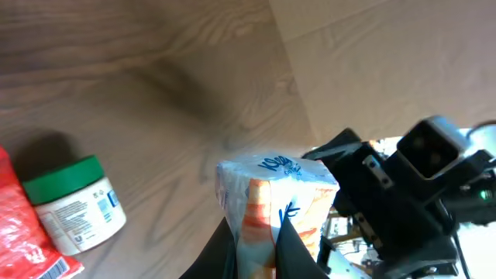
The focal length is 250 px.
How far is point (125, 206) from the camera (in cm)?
33.6
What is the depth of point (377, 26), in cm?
72.4
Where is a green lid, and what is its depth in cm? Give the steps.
Pixel: (70, 178)
Endpoints: (59, 169), (69, 194)
Span in the image = √((69 - 59)² + (194 - 169)²) = 27 px
Physical span ≈ 2.5 cm
Distance = focal length · physical span / span in the image = 250 · 2.5 / 27 = 23.1 cm
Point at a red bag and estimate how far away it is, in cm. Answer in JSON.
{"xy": [32, 260], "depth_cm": 22.7}
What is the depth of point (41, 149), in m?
0.270
